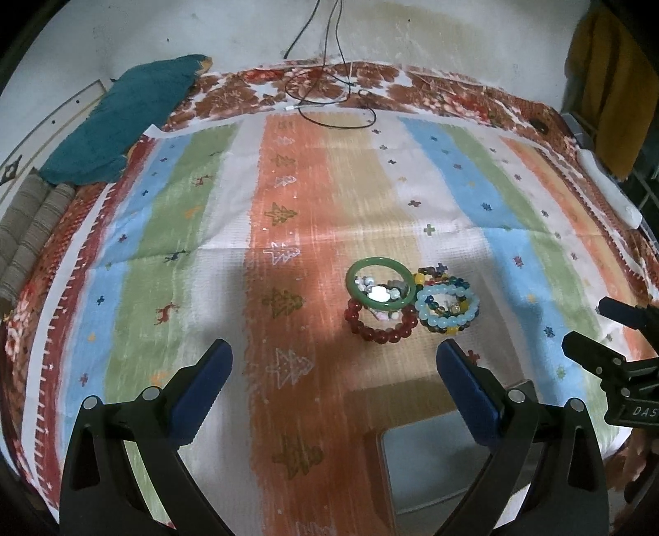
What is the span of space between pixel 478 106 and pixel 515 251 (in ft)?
2.25

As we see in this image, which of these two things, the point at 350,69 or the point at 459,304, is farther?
the point at 350,69

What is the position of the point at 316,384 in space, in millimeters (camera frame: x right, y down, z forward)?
(-16, 101, 212)

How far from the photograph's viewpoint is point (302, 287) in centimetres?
27.1

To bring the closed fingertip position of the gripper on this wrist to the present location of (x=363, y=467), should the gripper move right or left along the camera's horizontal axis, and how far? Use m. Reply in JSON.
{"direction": "right", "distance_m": 0.026}

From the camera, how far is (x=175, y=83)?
0.52 m

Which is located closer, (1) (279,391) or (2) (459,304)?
(1) (279,391)

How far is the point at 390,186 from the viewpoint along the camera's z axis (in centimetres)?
37.6

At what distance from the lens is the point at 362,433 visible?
191mm

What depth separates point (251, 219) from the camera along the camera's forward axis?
32.2 centimetres

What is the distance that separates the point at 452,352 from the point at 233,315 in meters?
0.21

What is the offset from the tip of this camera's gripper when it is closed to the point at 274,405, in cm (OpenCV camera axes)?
(-5.2, 8.2, 6.5)

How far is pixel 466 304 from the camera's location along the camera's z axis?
0.879 feet

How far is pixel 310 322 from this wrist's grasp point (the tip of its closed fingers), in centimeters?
12.0

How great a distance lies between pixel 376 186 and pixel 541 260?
305mm

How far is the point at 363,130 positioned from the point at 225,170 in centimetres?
29.7

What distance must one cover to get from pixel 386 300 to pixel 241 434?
193 millimetres

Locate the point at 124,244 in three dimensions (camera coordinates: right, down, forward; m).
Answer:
(-0.330, -0.043, 0.296)

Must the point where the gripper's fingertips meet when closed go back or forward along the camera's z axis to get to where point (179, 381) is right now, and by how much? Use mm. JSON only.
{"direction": "back", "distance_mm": 59}

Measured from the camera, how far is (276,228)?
1.037ft

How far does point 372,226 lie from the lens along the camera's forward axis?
32.6cm

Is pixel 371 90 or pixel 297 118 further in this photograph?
pixel 371 90

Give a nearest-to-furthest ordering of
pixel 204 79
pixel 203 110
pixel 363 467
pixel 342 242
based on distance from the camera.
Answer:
pixel 363 467 < pixel 342 242 < pixel 203 110 < pixel 204 79

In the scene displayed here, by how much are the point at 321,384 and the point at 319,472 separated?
84mm

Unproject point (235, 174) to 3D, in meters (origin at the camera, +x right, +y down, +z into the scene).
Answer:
(-0.165, -0.164, 0.381)

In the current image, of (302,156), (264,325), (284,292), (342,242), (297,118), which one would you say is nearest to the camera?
(264,325)

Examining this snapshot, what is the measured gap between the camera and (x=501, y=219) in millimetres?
354
